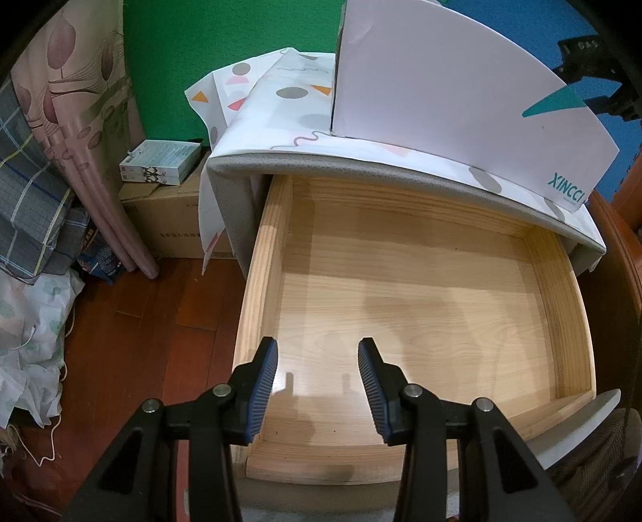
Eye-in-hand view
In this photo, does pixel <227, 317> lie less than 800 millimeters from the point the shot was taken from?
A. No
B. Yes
B. Yes
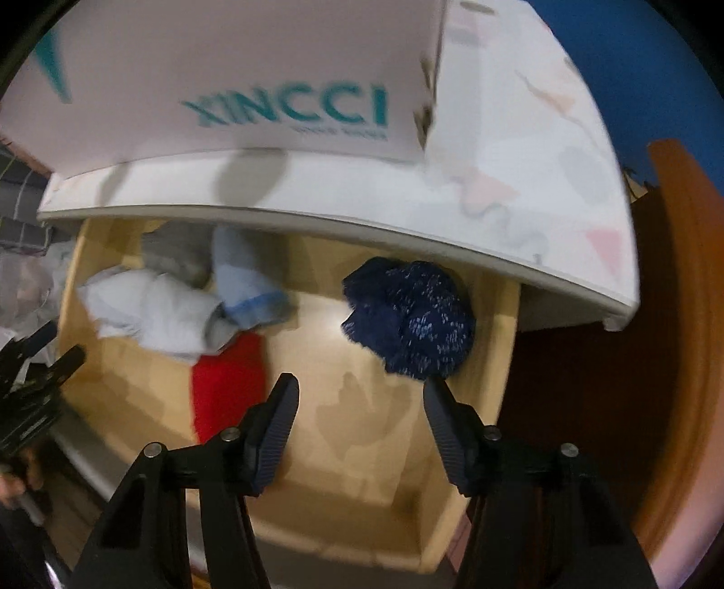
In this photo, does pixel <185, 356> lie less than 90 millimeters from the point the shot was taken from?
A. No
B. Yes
A. No
